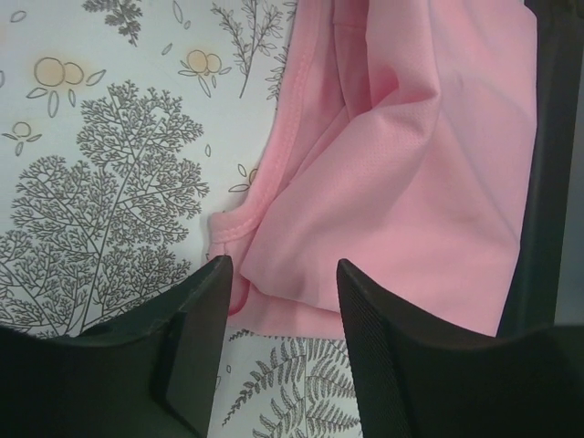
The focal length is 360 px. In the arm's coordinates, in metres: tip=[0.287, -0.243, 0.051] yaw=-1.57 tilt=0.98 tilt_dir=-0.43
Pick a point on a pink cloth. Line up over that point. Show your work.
Pink cloth: at (394, 169)
Going straight down, the gripper lands at: (271, 263)
Gap right in the image: about 0.041 m
Gap up in the image: about 0.040 m
Image right, in the arm's axes = (cos(yaw), sin(yaw)) = (cos(-1.57), sin(-1.57)) = (0.001, -1.000)
Image up, in the arm's axes = (-sin(yaw), cos(yaw)) = (1.000, 0.001)
Move = gap right * image right + gap up * image up = 0.041 * (0.001, -1.000) + 0.040 * (1.000, 0.001) = (0.040, -0.041) m
Goal = tip + move = (0.287, -0.243) + (0.040, -0.041) = (0.327, -0.284) m
Length of the move = sqrt(0.040^2 + (-0.041)^2) = 0.057 m
Lined up before the move (within 0.02 m)? 0.057 >= 0.02, so no
